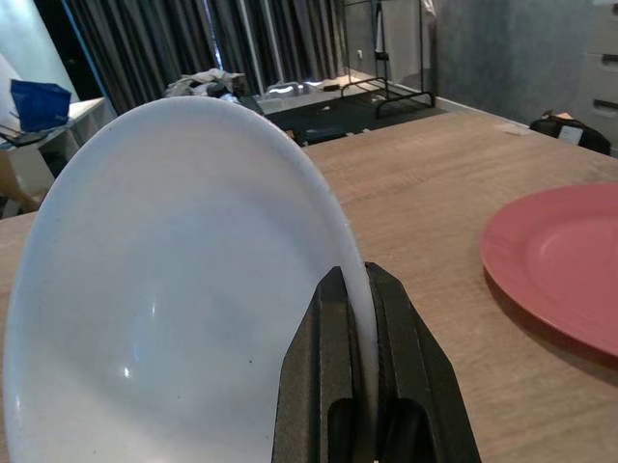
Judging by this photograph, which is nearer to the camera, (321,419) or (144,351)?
(321,419)

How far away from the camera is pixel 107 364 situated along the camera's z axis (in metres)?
0.146

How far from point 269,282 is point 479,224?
266 mm

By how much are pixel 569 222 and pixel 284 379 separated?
31.0cm

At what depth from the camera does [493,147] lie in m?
0.479

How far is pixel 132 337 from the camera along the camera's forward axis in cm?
14.8

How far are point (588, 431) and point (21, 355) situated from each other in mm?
238

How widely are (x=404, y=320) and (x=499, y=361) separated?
0.574ft

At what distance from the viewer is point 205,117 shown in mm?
109

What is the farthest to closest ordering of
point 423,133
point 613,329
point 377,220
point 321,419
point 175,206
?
point 423,133
point 377,220
point 613,329
point 175,206
point 321,419

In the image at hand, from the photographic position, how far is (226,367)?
13.2cm

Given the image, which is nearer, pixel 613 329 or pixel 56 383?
pixel 56 383

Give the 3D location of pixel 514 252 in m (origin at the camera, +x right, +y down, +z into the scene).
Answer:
(0.150, 0.018, 0.283)

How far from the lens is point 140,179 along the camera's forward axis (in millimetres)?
135

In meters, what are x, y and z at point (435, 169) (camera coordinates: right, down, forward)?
(0.147, -0.067, 0.450)

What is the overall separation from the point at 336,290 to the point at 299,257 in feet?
0.116

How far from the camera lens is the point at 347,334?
0.073 m

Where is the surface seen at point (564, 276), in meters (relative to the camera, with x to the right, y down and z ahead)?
(0.171, 0.033, 0.260)

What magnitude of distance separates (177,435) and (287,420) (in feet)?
0.291

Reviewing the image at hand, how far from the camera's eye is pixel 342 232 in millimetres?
81

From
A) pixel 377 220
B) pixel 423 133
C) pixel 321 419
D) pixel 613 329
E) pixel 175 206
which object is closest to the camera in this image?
pixel 321 419

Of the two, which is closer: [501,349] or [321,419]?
[321,419]

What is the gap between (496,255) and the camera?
0.283m
